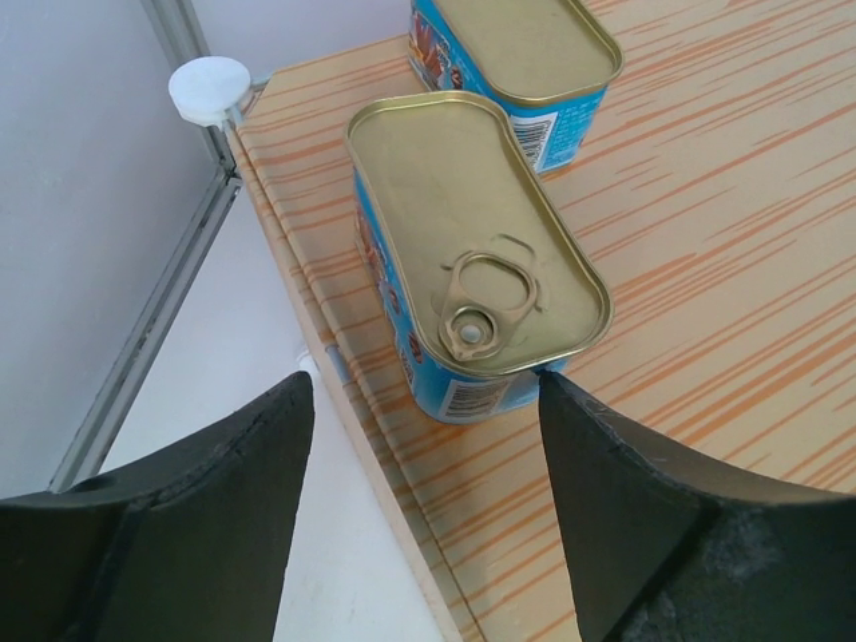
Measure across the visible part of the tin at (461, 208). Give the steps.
Real span ≈ 10.1 cm
Opposite edges: (420, 95), (531, 400)
Apparent span = sqrt((531 - 420)^2 + (400 - 95)^2) = 325 px
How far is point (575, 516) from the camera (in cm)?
11.3
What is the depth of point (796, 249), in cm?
20.8
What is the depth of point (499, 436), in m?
0.168
